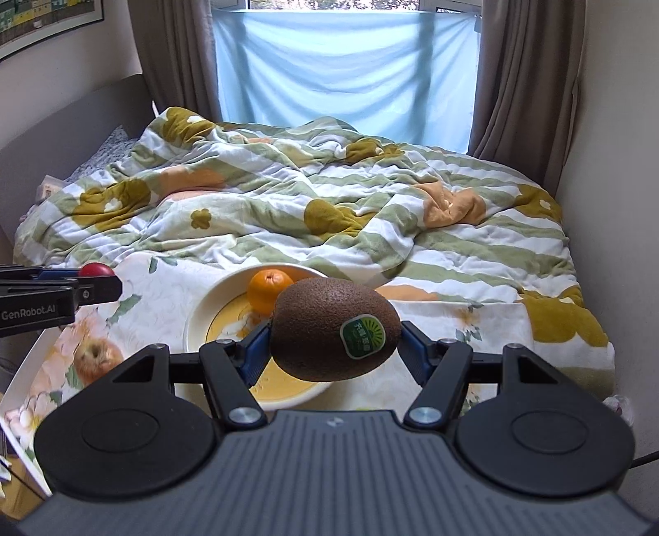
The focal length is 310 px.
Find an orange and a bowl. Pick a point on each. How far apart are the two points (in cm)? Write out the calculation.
Orange: at (265, 288), depth ≈ 34.4 cm
Bowl: at (197, 318), depth ≈ 33.7 cm
Gap across the image ≈ 9.3 cm
Depth gap = 34.4 − 33.7 = 0.7 cm
Total distance = √(gap across the image² + depth gap²) = √(9.3² + 0.7²) = 9.3 cm
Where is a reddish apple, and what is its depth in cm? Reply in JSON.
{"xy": [96, 359], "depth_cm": 25.4}
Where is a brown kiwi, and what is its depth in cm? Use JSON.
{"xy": [325, 330], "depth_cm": 11.3}
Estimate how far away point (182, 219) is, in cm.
77.5
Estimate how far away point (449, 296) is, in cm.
56.5
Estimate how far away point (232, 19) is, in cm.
114.5
